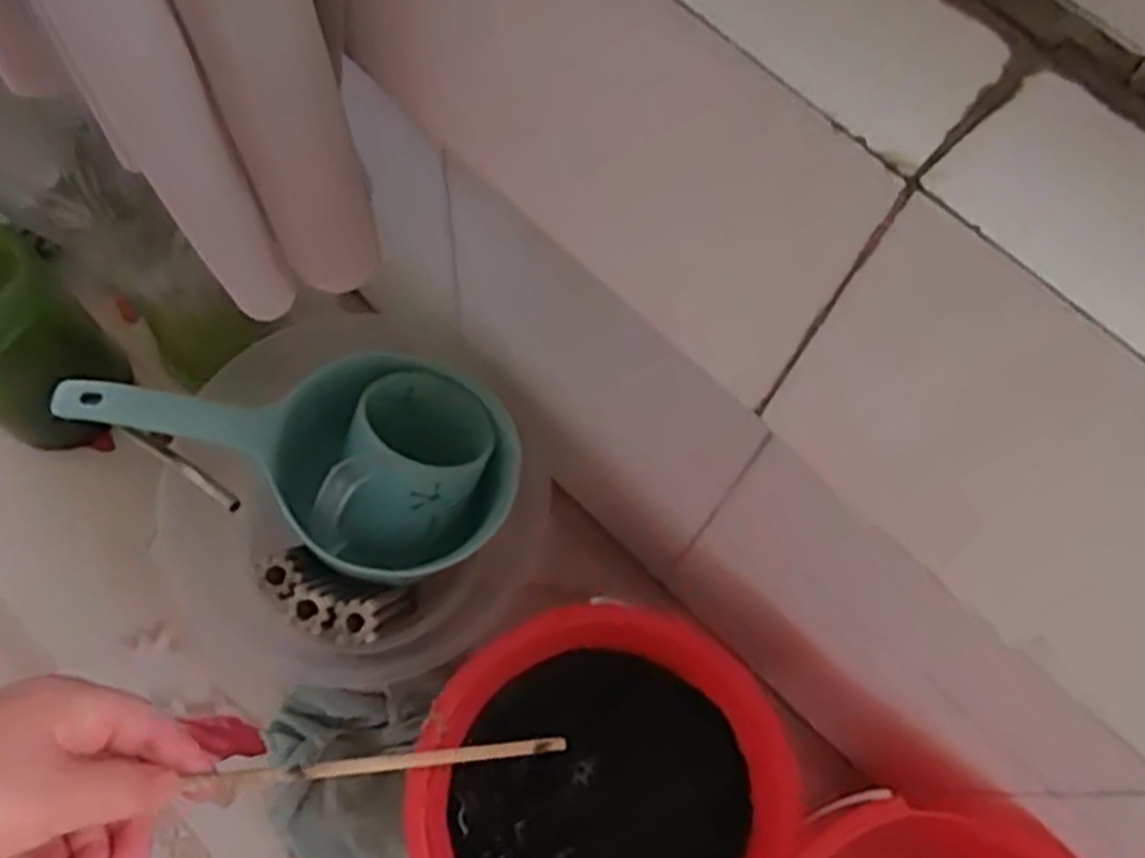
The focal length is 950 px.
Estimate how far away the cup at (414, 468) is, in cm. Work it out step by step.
Edge pixels: (447, 376), (364, 562)
Actual span ≈ 12.2 cm
Span in the image = √((447 - 364)² + (562 - 376)²) = 204 px
Distance from the camera = focal length × actual span / span in the image = 950 × 12.2 / 204 = 56.8 cm
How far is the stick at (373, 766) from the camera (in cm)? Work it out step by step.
Edge pixels: (180, 789), (566, 739)
Actual span ≈ 17.0 cm
Span in the image = √((566 - 180)² + (789 - 739)²) = 389 px
Distance from the camera = focal length × actual span / span in the image = 950 × 17.0 / 389 = 41.5 cm
